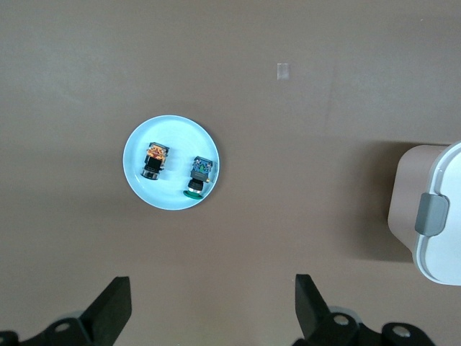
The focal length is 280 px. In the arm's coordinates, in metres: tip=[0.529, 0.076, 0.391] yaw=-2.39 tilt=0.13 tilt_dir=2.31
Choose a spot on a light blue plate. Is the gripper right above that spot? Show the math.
Light blue plate: pixel (186, 138)
Spot straight below the gripper: (227, 163)
Gap right in the image ≈ -0.080 m
Gap up in the image ≈ 0.052 m
Image right, in the arm's axes = (cos(yaw), sin(yaw)) = (cos(-2.39), sin(-2.39)) = (-0.731, -0.683)
Image up, in the arm's axes = (-sin(yaw), cos(yaw)) = (0.683, -0.731)
Move = gap right * image right + gap up * image up = -0.080 * (-0.731, -0.683) + 0.052 * (0.683, -0.731) = (0.094, 0.017) m
Target = tip + move = (0.529, 0.076) + (0.094, 0.017) = (0.623, 0.093) m
Distance to move = sqrt(0.094^2 + 0.017^2) = 0.096 m
Lined up (within 0.02 m)? 0.096 >= 0.02, so no
